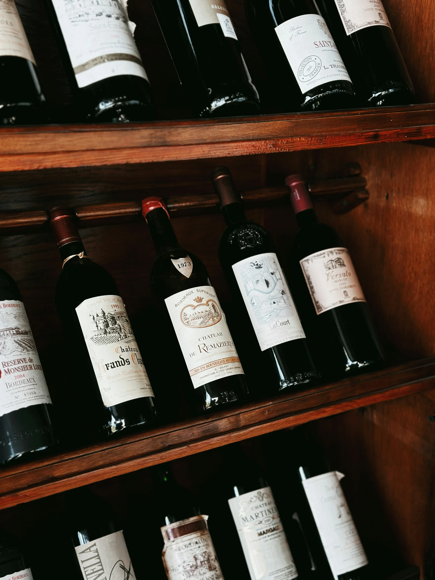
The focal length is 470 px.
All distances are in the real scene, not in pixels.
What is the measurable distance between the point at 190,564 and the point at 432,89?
98cm

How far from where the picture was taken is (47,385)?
947 mm

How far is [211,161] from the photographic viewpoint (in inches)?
42.6

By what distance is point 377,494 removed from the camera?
3.67 ft

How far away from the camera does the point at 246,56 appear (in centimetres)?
119

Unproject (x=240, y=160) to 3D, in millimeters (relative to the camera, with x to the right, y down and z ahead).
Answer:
(60, -331, 1198)

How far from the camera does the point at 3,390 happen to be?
2.24 ft

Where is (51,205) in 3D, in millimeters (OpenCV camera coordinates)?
(-357, -181, 1010)

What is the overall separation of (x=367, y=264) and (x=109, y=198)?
635 mm

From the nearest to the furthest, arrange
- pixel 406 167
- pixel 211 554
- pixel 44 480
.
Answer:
1. pixel 44 480
2. pixel 211 554
3. pixel 406 167

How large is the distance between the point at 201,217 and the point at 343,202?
14.1 inches

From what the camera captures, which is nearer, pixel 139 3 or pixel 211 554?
pixel 211 554

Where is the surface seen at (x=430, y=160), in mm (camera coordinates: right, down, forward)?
(441, -268, 971)

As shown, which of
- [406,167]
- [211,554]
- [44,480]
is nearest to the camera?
[44,480]

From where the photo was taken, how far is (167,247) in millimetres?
893

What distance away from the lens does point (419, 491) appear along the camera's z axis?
1.02 meters

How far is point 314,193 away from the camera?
1099mm

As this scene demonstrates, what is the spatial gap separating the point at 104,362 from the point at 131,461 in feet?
0.51

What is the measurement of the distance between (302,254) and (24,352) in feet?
1.96

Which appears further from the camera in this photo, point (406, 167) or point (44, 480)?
point (406, 167)

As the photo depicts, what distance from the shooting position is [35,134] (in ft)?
2.09

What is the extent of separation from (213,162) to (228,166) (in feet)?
0.34

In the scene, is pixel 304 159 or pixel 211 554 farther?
pixel 304 159
